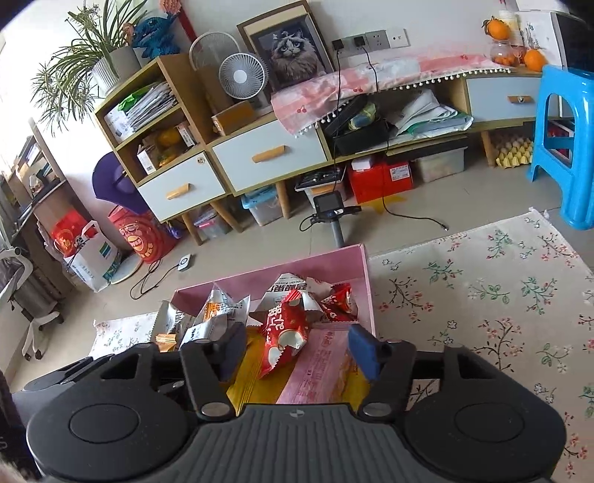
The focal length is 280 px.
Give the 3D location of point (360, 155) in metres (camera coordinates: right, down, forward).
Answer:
(0.212, -0.369, 0.882)

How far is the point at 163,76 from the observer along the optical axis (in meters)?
0.769

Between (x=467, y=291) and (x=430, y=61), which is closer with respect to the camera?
(x=467, y=291)

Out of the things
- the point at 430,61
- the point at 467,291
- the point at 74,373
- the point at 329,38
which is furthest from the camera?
the point at 329,38

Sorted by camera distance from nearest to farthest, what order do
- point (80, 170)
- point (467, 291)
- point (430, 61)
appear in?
1. point (467, 291)
2. point (430, 61)
3. point (80, 170)

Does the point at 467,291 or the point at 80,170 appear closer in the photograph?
the point at 467,291

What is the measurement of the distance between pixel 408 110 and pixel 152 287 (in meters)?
1.298

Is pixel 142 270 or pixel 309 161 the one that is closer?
pixel 309 161

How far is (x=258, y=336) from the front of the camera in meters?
0.237

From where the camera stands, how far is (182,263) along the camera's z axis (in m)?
1.169

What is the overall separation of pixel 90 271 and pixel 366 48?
1.829 m

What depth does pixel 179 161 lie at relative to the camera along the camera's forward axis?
93.3 cm

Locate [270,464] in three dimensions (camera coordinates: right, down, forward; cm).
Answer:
(-0.5, 3.6, 4.0)

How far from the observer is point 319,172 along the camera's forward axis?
98.1 centimetres

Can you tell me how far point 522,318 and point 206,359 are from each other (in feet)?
0.851

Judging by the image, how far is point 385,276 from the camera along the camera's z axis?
29.2 cm

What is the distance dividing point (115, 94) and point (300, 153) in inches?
30.12

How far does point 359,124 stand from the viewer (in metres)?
0.786

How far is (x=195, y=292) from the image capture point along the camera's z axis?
344mm

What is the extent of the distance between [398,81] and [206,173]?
0.751 m

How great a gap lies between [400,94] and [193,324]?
96.9cm

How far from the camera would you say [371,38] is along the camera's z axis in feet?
2.606

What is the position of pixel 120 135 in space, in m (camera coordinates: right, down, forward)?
(-0.726, -0.518, 0.868)
